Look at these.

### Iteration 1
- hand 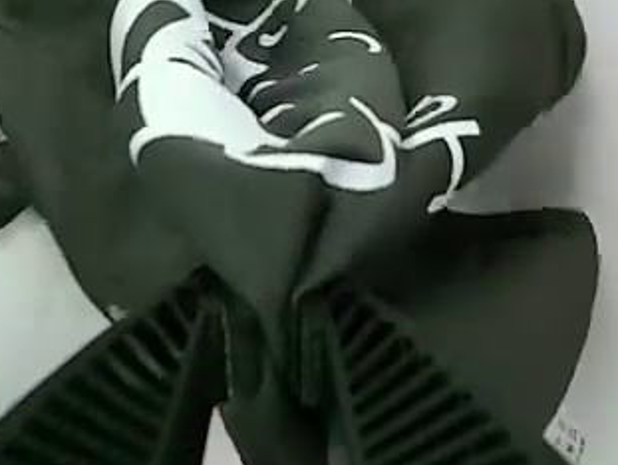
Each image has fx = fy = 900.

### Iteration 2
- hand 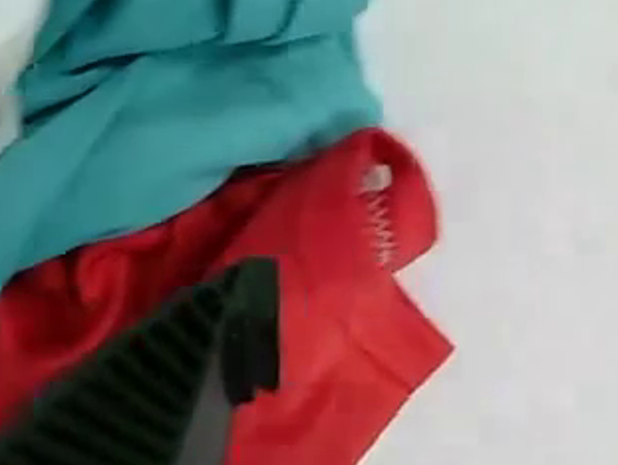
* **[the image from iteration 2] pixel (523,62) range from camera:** 23.5 centimetres.
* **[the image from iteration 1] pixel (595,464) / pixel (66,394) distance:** 22.1 centimetres.

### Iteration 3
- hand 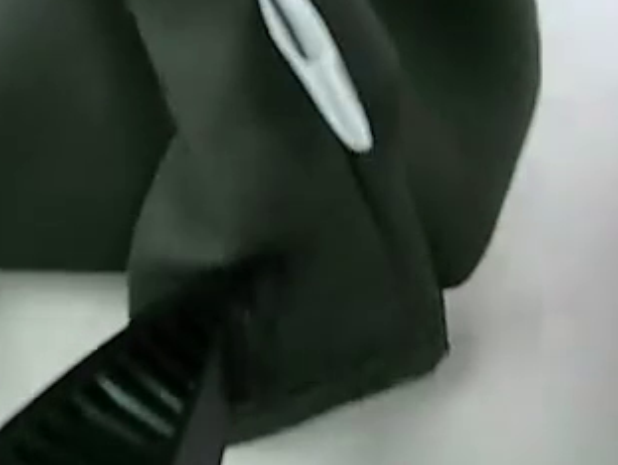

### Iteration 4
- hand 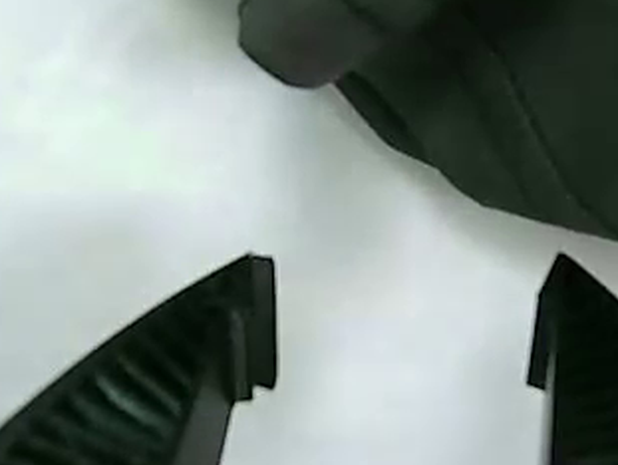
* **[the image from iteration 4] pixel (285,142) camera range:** 16.0 centimetres.
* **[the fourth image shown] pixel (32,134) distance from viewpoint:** 16.1 centimetres.
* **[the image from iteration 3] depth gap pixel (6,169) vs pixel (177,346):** 4.2 centimetres.
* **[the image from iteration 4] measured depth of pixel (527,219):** 16.4 centimetres.
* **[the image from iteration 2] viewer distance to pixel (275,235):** 20.3 centimetres.
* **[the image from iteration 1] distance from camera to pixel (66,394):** 10.1 centimetres.
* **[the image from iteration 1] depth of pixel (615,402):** 27.6 centimetres.
